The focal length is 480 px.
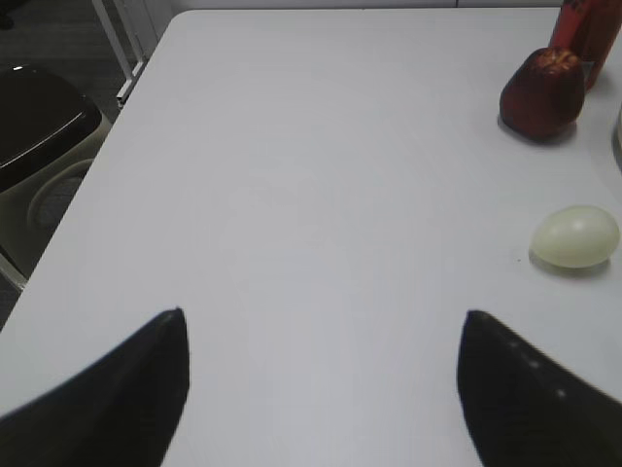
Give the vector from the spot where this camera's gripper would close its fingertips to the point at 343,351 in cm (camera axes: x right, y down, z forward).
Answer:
(1.9, 6.3, 22.5)

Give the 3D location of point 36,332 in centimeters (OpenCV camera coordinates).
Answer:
(-21.1, 8.5, 36.6)

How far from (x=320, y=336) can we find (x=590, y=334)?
0.637 ft

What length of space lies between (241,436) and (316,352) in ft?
0.243

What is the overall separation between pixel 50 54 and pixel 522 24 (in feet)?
6.398

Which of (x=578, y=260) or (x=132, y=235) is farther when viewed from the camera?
(x=132, y=235)

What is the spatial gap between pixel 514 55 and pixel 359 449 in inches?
18.82

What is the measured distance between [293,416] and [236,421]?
1.50 inches

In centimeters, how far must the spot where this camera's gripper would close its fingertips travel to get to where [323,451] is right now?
21.6

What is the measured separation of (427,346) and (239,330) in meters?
0.138

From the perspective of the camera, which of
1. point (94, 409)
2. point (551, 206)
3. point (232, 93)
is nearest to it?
point (94, 409)

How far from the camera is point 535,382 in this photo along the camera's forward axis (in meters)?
0.084

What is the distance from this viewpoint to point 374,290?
1.233 feet

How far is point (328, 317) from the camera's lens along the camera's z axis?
36.3cm

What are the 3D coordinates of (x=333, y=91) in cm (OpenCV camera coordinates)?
(2.3, -14.6, 54.4)

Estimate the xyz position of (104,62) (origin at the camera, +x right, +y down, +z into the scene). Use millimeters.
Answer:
(-829, -623, 1905)

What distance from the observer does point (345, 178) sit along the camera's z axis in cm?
45.6

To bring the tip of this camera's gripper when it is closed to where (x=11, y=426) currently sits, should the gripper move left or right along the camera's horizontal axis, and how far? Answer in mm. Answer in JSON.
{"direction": "left", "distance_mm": 46}

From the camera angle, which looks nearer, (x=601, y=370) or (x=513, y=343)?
(x=513, y=343)

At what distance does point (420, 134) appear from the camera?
0.490 m

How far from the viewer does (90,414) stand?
2.92 inches

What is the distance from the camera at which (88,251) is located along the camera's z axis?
0.414 meters

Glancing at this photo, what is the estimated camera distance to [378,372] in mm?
334

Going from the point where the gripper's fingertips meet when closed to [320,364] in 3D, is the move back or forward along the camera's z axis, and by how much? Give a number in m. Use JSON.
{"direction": "forward", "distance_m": 0.220}

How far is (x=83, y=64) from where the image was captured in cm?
190.3

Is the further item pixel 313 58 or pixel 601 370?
pixel 313 58

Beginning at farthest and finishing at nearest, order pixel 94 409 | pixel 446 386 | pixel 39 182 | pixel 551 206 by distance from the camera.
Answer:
pixel 39 182, pixel 551 206, pixel 446 386, pixel 94 409
